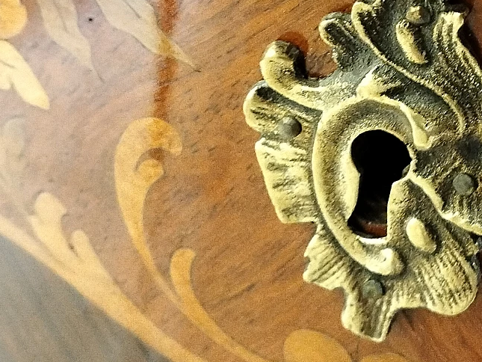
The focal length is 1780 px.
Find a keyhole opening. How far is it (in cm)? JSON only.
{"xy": [377, 179], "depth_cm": 29.4}
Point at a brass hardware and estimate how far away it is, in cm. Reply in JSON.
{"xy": [416, 112], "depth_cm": 27.3}
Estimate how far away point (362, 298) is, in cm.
29.7
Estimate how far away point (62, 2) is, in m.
0.297
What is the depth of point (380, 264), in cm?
29.0
